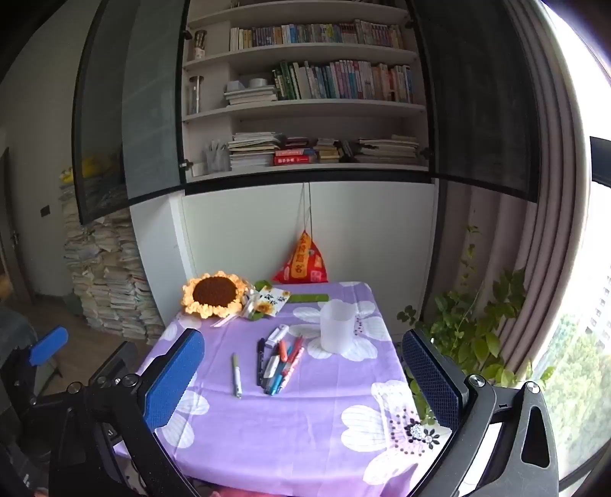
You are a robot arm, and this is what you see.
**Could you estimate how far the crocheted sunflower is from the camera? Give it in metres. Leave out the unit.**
0.619

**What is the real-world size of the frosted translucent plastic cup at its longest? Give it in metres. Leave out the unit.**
0.116

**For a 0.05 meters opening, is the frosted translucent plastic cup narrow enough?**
no

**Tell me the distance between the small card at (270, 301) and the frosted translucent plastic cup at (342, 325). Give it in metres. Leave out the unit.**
0.255

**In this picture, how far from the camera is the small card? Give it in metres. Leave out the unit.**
0.638

